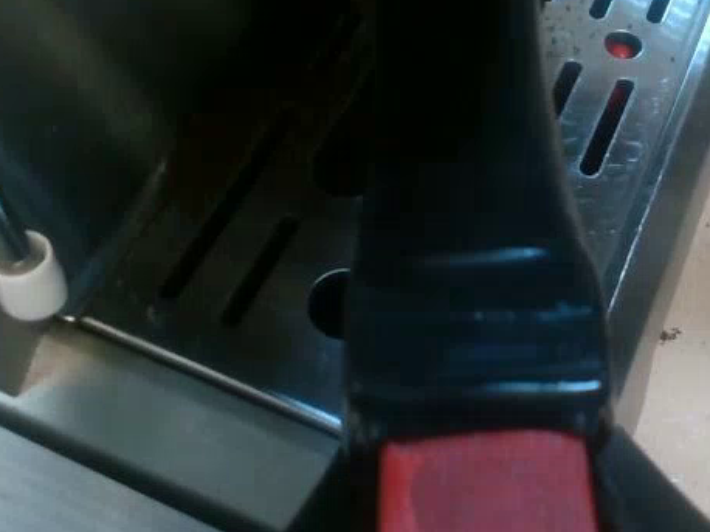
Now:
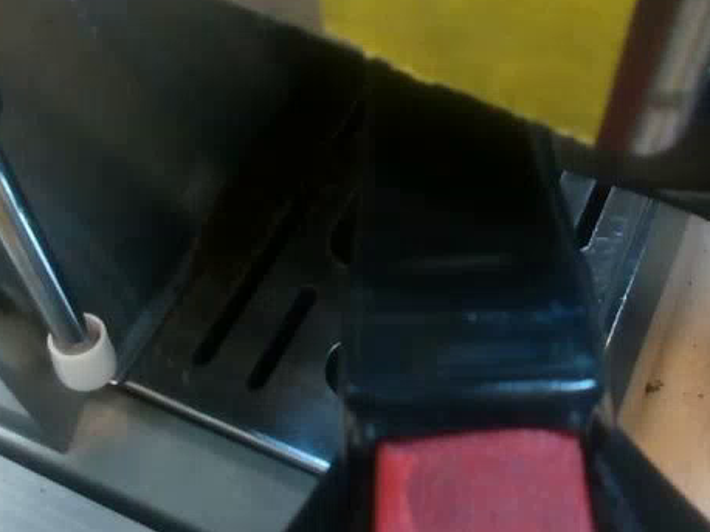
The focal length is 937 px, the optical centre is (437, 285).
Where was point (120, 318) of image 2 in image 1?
[75, 246]
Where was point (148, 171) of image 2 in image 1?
[102, 76]
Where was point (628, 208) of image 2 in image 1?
[643, 131]
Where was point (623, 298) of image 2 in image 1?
[638, 230]
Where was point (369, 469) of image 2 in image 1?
on the gripper
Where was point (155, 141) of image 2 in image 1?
[111, 42]
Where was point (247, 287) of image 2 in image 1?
[220, 216]
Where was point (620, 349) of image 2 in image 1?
[635, 284]
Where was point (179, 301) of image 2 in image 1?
[144, 231]
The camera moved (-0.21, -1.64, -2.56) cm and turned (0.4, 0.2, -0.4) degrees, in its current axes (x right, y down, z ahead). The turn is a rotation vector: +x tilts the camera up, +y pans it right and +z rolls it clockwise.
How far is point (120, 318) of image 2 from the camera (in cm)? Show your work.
Same point in image 1: (75, 246)
Lens distortion: small
With the camera's turn undone = (75, 246) rotated by (-0.4, -0.2, 0.4) degrees = (72, 250)
Disparity in y = 250 - 318 = -68 px
Pixels from centre = 250 - 285 = -35 px
Depth = (focal length × move down - pixels from centre × move ahead) / disparity = (937 × (-1.64) - (-35) × (-2.56)) / (-68) = (-1536.68 - 89.6) / (-68) = -1626.28 / (-68) = 23.9 cm
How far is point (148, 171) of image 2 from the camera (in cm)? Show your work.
Same point in image 1: (102, 76)
Lens distortion: small
With the camera's turn undone = (102, 76) rotated by (-0.4, -0.2, 0.4) degrees = (100, 80)
Disparity in y = 80 - 171 = -91 px
Pixels from centre = 80 - 285 = -205 px
Depth = (focal length × move down - pixels from centre × move ahead) / disparity = (937 × (-1.64) - (-205) × (-2.56)) / (-91) = (-1536.68 - 524.8) / (-91) = -2061.48 / (-91) = 22.7 cm
